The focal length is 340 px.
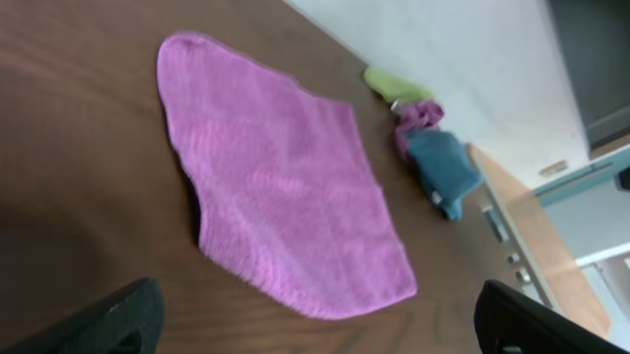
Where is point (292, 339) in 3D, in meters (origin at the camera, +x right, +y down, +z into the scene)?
(-0.017, 0.123, 0.258)

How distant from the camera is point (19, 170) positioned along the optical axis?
0.179 metres

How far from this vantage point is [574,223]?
3130 mm

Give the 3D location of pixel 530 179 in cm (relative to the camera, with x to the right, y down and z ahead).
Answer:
(129.1, 1.6, 203.0)

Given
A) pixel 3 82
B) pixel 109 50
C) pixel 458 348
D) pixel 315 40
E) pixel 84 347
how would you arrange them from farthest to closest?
pixel 315 40 → pixel 458 348 → pixel 109 50 → pixel 3 82 → pixel 84 347

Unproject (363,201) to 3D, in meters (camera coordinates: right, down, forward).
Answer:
(0.063, 0.032, 0.443)

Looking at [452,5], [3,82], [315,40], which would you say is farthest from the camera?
[452,5]

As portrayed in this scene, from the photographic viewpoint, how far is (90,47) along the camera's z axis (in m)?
0.248

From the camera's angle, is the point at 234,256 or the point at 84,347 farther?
the point at 234,256

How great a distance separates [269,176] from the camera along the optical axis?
1.076 feet

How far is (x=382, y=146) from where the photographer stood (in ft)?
1.978

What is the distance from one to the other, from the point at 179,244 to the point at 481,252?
702 mm

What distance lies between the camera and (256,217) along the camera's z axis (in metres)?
0.289

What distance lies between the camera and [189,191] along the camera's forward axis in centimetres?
25.4

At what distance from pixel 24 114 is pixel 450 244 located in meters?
0.611

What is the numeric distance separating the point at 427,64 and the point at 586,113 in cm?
100.6

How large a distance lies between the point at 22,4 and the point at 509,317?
1.044 feet

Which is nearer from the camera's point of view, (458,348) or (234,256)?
(234,256)

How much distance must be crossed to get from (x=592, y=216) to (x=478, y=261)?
3205mm

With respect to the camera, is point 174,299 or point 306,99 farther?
point 306,99

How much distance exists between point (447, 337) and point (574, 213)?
11.391ft

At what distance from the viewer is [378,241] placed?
0.417m

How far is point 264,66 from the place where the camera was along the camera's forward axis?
16.83 inches
